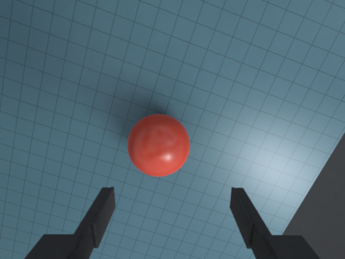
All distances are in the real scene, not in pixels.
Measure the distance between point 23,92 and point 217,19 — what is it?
0.660 ft

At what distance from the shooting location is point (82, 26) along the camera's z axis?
7.11 inches

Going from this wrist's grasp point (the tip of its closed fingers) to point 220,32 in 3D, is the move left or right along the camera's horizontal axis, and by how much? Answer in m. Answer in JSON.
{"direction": "right", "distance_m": 0.044}

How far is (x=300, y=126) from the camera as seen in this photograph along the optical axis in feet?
0.67

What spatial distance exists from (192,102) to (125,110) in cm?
6.9

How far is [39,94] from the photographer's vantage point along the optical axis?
7.77 inches

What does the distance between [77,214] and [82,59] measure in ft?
0.58

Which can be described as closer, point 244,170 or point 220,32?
point 220,32

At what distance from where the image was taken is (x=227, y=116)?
0.20m

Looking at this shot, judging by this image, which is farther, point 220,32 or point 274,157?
point 274,157

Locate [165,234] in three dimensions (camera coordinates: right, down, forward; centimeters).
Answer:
(-0.8, 12.8, 24.1)

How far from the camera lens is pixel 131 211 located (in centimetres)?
23.3

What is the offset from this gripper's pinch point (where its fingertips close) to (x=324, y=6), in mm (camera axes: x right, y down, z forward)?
(135, -152, 47)

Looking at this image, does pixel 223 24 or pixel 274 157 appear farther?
pixel 274 157

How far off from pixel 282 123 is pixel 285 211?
10.7 centimetres

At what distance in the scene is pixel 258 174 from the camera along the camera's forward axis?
21.8 cm

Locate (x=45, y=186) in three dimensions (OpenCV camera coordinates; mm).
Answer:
(-147, 66, 225)

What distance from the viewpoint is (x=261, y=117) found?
0.659 feet

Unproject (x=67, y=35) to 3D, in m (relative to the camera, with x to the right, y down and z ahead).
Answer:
(-0.098, -0.088, 0.183)

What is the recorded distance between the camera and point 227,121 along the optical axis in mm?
202

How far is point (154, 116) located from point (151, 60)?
5.9 cm

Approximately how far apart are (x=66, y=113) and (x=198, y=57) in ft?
0.48

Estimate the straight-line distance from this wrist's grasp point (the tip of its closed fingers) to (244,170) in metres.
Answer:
0.12

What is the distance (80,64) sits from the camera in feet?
0.62
